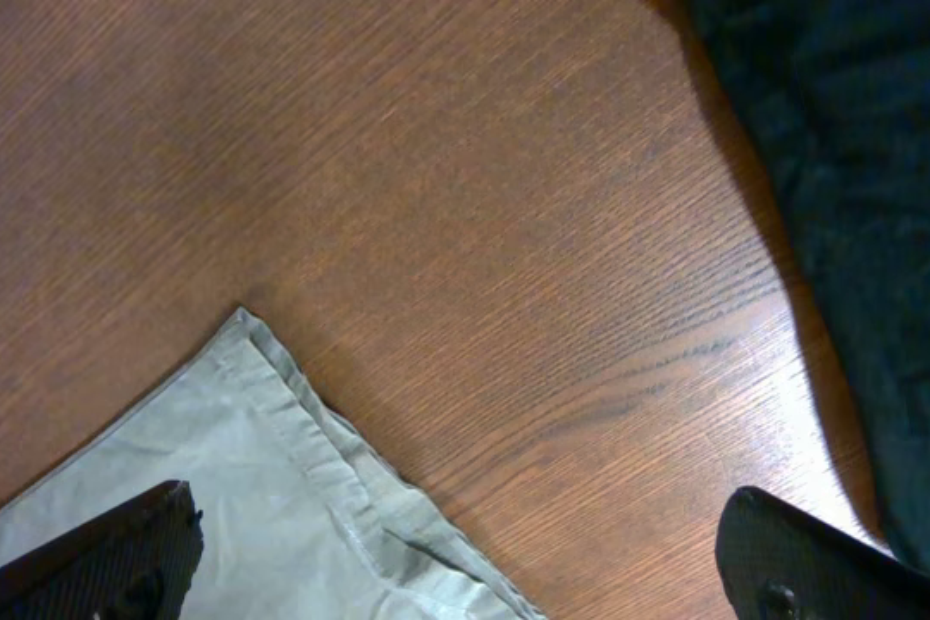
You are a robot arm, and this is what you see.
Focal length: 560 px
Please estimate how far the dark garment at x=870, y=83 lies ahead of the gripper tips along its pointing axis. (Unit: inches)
5.7 inches or so.

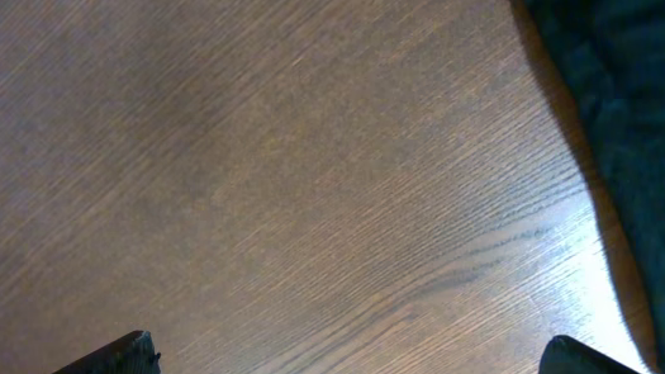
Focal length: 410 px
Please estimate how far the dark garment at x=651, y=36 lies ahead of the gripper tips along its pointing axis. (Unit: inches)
5.7 inches or so.

